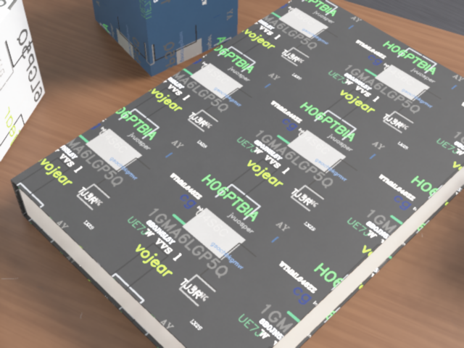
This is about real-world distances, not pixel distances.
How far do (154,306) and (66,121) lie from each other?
164mm

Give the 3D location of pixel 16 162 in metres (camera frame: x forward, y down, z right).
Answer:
(0.428, -0.007, -0.126)

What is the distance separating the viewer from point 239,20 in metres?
0.515

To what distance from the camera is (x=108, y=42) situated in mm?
498

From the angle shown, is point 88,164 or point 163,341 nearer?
point 163,341

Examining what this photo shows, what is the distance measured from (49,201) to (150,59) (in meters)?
0.134

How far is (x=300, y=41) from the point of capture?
0.452 meters

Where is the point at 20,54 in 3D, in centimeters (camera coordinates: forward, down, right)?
(42.3, -6.9, -12.2)

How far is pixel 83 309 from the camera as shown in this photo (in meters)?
0.366

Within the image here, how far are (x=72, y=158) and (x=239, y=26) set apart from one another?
17.9 centimetres

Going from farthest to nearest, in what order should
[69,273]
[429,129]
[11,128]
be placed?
[11,128] > [429,129] > [69,273]

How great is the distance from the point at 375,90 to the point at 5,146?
218 millimetres

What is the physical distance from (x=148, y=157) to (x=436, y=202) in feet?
0.516

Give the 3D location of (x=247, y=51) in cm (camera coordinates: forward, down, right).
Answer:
(44.6, -7.4, 0.9)

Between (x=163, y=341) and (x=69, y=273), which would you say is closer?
(x=163, y=341)

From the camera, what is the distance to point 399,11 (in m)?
0.528

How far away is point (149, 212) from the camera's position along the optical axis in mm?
366

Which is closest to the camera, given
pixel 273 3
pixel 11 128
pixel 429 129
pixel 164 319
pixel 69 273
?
pixel 164 319

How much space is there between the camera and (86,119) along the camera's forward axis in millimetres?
451

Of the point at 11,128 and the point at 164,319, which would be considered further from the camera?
the point at 11,128

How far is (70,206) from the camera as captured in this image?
1.207 feet

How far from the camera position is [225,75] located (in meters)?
0.432

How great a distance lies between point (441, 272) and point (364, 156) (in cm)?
7.3
